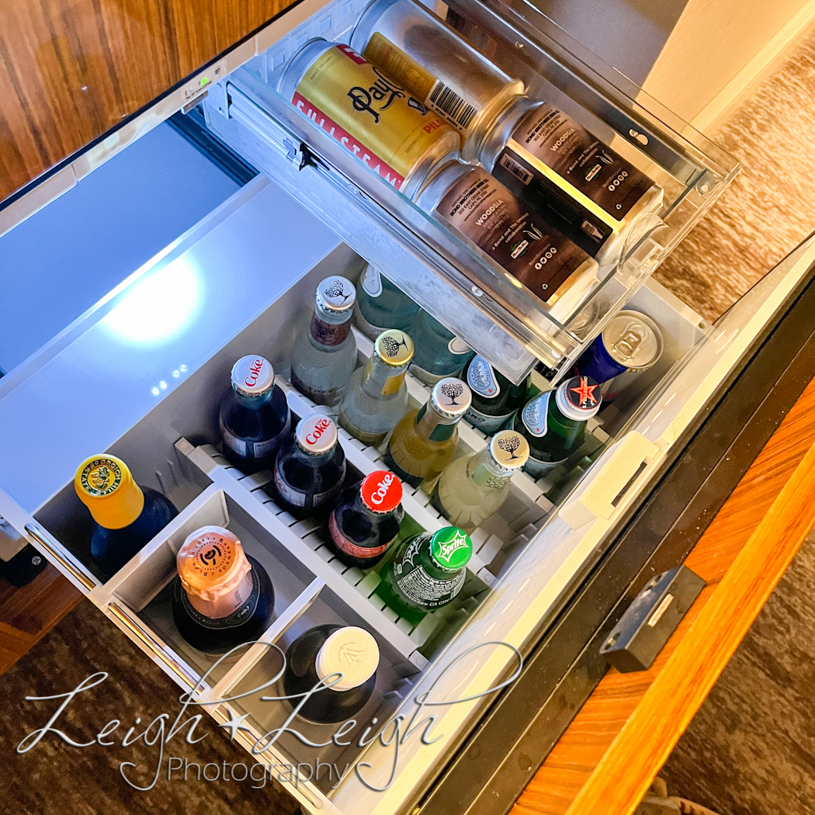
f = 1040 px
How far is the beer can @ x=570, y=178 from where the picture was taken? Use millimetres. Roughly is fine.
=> About 636 mm
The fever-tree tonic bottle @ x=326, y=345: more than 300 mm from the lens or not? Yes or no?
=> Yes
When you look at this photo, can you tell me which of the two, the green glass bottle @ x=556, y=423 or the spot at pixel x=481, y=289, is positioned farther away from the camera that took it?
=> The green glass bottle @ x=556, y=423
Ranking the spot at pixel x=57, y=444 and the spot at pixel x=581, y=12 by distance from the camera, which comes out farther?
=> The spot at pixel x=581, y=12
